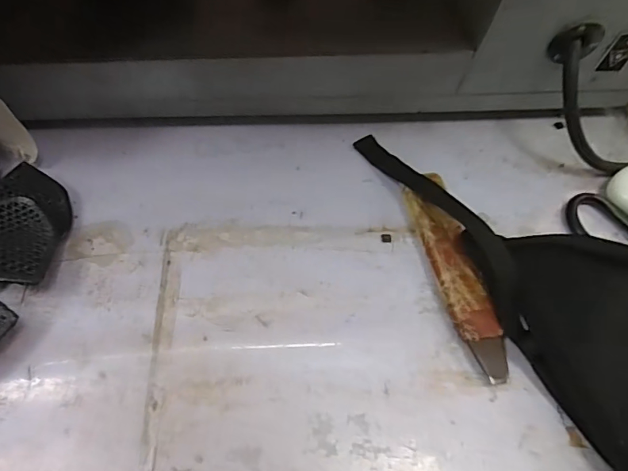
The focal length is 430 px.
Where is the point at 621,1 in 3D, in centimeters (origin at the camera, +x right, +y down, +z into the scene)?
(24.1, -18.7, 37.9)

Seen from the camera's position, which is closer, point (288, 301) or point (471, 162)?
point (288, 301)

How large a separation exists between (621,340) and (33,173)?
0.483 meters

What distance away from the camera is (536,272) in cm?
35.6

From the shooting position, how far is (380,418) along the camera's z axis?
32.6cm

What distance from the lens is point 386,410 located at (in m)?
0.329

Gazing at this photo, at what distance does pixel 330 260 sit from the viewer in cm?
38.7

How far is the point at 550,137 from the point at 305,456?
0.392 metres

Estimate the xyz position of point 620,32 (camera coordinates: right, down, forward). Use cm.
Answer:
(25.3, -17.1, 40.0)

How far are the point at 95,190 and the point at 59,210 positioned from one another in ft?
0.141

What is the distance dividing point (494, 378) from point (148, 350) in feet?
0.860

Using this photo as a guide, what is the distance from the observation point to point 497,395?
0.342 metres

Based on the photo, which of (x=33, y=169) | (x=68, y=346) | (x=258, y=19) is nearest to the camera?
(x=68, y=346)

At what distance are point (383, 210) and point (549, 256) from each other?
133mm

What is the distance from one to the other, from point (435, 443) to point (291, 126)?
0.317m

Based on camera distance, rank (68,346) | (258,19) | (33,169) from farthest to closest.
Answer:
(258,19)
(33,169)
(68,346)

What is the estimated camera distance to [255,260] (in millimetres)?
380

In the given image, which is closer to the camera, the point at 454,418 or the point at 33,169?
the point at 454,418

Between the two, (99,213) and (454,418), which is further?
(99,213)

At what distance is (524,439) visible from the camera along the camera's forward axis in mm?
329

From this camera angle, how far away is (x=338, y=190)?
0.424 m

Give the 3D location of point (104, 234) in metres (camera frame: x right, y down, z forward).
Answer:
(-0.195, -0.001, 0.378)

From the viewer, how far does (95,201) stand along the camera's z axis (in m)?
0.393
